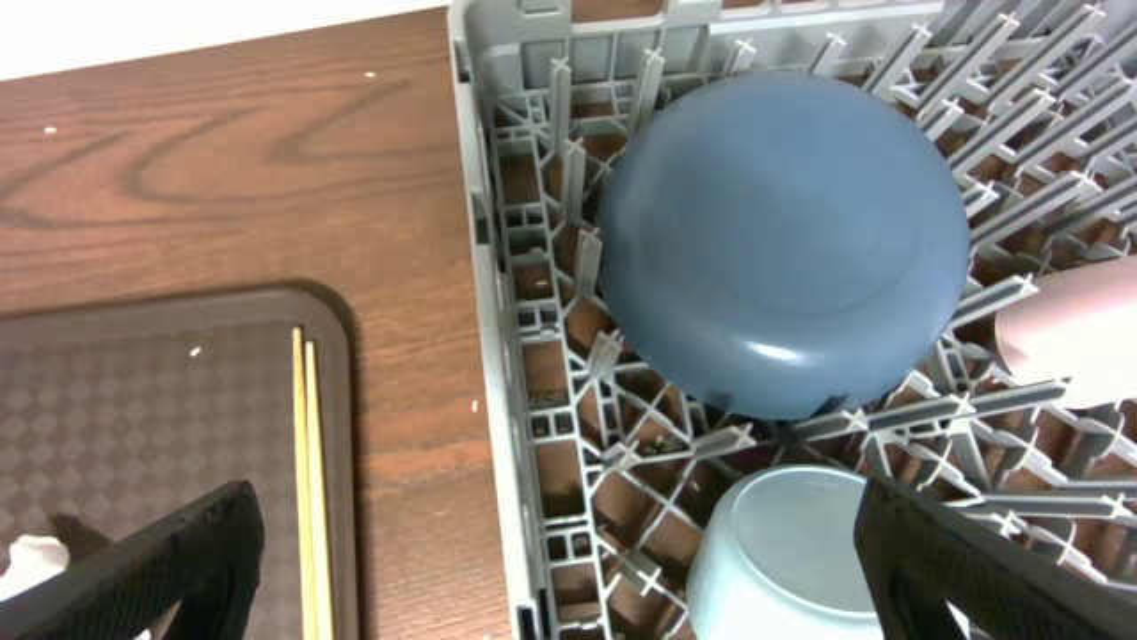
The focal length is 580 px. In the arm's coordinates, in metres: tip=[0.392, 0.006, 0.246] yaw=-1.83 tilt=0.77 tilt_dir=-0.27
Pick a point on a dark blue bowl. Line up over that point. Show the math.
Dark blue bowl: pixel (784, 219)
Going straight down, the gripper lands at: (560, 525)
Error right in the picture: about 0.108 m
Error up in the picture: about 0.141 m
Picture right, in the arm's axes = (cos(yaw), sin(yaw)) = (cos(-1.83), sin(-1.83)) = (-0.256, -0.967)
Picture up, in the arm's axes = (-sin(yaw), cos(yaw)) = (0.967, -0.256)
Move = error right * picture right + error up * picture up = 0.108 * (-0.256, -0.967) + 0.141 * (0.967, -0.256) = (0.109, -0.141) m
Goal = tip + move = (0.392, 0.006) + (0.109, -0.141) = (0.501, -0.135) m
Length of the move = sqrt(0.109^2 + (-0.141)^2) = 0.178 m
Lined up to begin with (within 0.02 m)? 0.178 >= 0.02, so no
